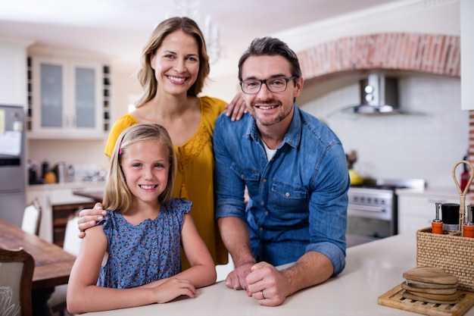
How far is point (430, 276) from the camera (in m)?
1.200
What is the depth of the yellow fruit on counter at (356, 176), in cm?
521.5
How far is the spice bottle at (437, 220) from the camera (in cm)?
135.9
